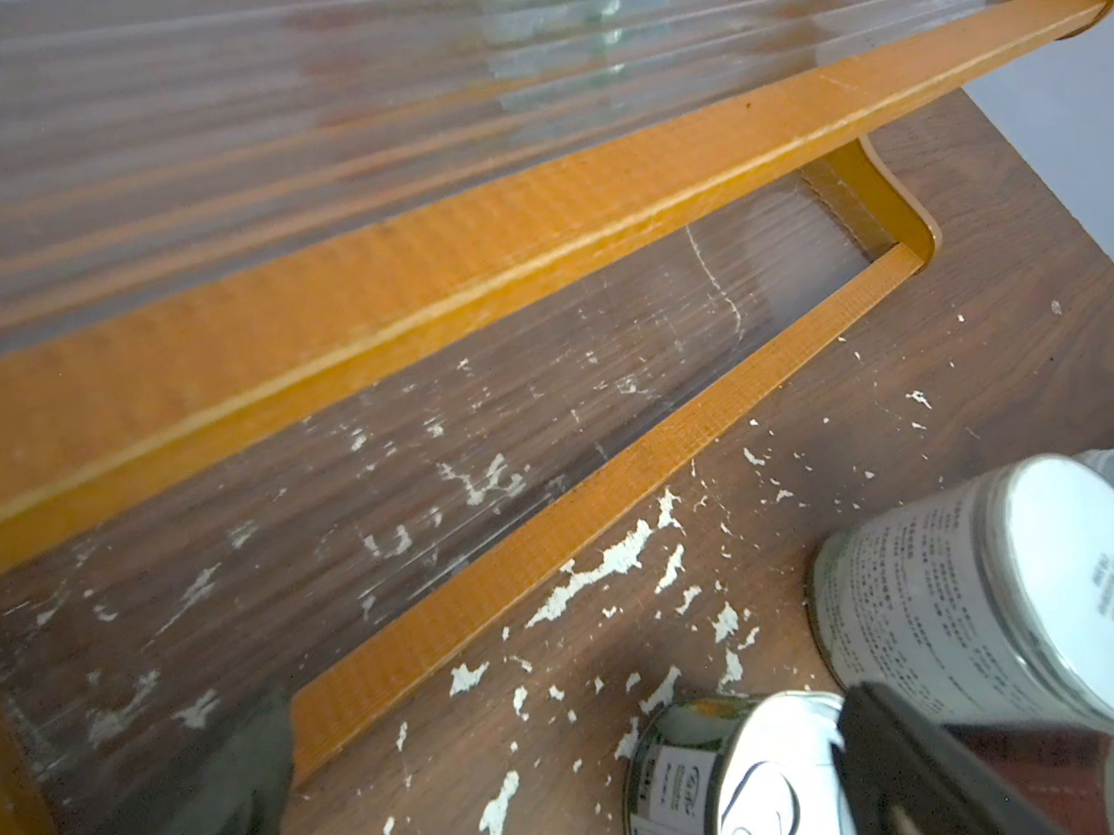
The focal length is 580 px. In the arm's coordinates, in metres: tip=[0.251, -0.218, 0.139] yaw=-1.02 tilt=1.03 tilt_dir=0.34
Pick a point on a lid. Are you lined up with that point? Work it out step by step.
Lid: pixel (1091, 577)
Where the gripper would land if lowered straight down: (442, 728)
Offset right in the picture ≈ 0.197 m
Offset up in the picture ≈ 0.040 m
Picture right, in the arm's axes = (cos(yaw), sin(yaw)) = (cos(-1.02), sin(-1.02)) = (0.523, -0.852)
Picture up, in the arm's axes = (-sin(yaw), cos(yaw)) = (0.852, 0.523)
Move = offset right * picture right + offset up * picture up = 0.197 * (0.523, -0.852) + 0.040 * (0.852, 0.523) = (0.137, -0.147) m
New position = tip + move = (0.251, -0.218) + (0.137, -0.147) = (0.388, -0.365) m
Distance to move = sqrt(0.137^2 + (-0.147)^2) = 0.201 m
Lined up (within 0.02 m)? 0.201 >= 0.02, so no
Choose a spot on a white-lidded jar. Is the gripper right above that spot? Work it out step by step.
White-lidded jar: pixel (999, 598)
Where the gripper would land if lowered straight down: (442, 728)
Offset right in the picture ≈ 0.165 m
Offset up in the picture ≈ 0.034 m
Picture right, in the arm's axes = (cos(yaw), sin(yaw)) = (cos(-1.02), sin(-1.02)) = (0.523, -0.852)
Picture up, in the arm's axes = (-sin(yaw), cos(yaw)) = (0.852, 0.523)
Move = offset right * picture right + offset up * picture up = 0.165 * (0.523, -0.852) + 0.034 * (0.852, 0.523) = (0.115, -0.123) m
New position = tip + move = (0.251, -0.218) + (0.115, -0.123) = (0.366, -0.341) m
Distance to move = sqrt(0.115^2 + (-0.123)^2) = 0.168 m
Lined up (within 0.02 m)? 0.168 >= 0.02, so no
